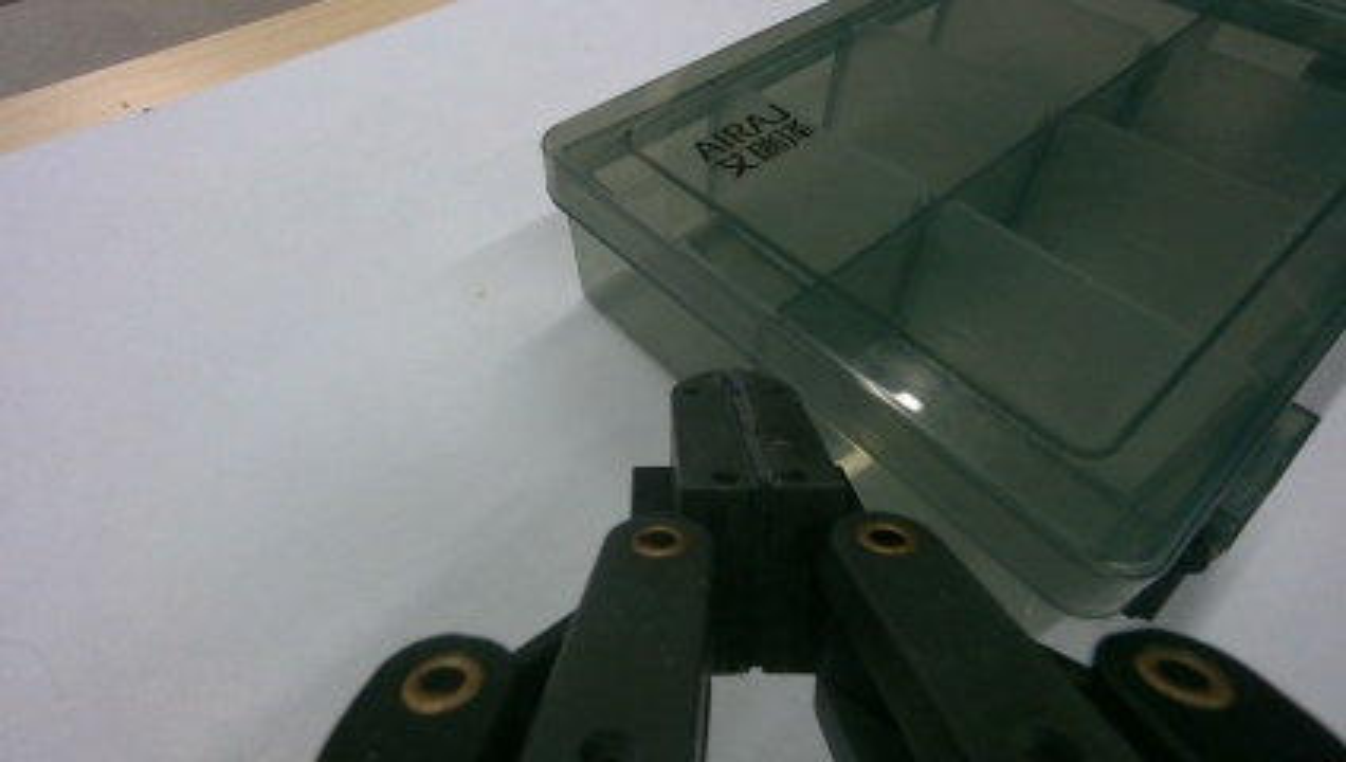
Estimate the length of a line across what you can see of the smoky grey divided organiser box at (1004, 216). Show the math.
Actual span ~ 13.9 cm
Edges: (732, 48), (1291, 394)
Span in pixels = sqrt((1291 - 732)**2 + (394 - 48)**2) = 657 px
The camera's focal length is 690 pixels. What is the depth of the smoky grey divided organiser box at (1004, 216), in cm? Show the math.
Depth = focal length * actual span / span in pixels = 690 * 13.9 / 657 = 14.6 cm
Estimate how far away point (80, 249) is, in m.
0.197
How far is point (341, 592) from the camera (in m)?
0.134
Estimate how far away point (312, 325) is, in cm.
17.9
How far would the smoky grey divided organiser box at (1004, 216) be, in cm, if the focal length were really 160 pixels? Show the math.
Depth = focal length * actual span / span in pixels = 160 * 13.9 / 657 = 3.4 cm
